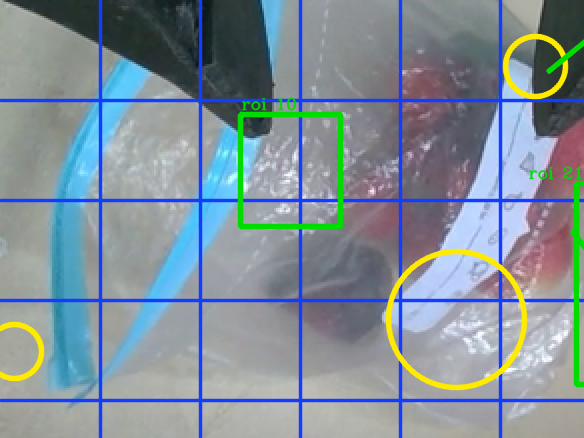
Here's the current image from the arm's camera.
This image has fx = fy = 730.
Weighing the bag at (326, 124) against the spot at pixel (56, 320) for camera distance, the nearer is the bag at (326, 124).
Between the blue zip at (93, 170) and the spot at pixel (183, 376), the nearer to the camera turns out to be the blue zip at (93, 170).
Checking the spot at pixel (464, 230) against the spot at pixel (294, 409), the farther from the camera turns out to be the spot at pixel (294, 409).
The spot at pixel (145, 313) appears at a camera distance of 256 mm.
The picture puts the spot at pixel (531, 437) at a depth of 479 mm.
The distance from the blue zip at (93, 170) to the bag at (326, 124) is 121 mm.
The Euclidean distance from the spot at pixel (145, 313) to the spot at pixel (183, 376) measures 136 mm.
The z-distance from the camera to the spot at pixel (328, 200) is 254 mm.
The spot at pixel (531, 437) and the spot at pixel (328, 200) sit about 311 mm from each other.
